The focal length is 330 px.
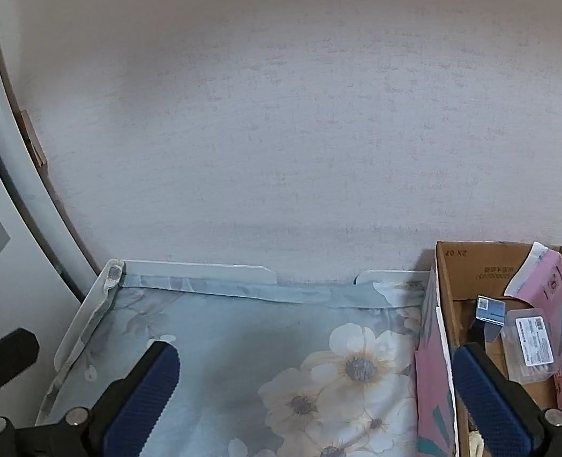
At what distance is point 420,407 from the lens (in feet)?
0.867

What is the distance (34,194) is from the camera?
1.099ft

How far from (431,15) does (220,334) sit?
0.390m

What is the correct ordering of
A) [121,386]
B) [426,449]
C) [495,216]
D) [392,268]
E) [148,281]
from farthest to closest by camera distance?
[148,281], [392,268], [495,216], [426,449], [121,386]

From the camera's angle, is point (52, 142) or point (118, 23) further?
point (52, 142)

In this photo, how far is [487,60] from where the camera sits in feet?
0.669

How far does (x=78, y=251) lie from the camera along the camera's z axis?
41.7 cm

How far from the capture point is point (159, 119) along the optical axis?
11.68 inches

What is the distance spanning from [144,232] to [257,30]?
280 millimetres

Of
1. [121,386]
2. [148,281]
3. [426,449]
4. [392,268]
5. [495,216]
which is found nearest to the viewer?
[121,386]

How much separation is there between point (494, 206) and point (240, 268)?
0.303 m

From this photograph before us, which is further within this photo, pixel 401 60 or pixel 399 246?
pixel 399 246

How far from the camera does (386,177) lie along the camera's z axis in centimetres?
29.6

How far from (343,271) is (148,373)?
0.321 meters

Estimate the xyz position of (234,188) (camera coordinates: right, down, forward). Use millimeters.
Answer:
(-48, -41, 336)

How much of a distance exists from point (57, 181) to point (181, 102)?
0.235 meters

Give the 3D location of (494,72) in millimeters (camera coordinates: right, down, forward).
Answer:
(172, -134, 208)

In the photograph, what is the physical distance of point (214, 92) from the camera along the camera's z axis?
0.893 feet

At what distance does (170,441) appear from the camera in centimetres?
27.9

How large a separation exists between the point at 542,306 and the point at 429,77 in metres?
0.298

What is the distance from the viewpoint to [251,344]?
0.361 meters

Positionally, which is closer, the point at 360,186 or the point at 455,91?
the point at 455,91

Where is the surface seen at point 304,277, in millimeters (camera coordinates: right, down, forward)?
(29, 61, 403)
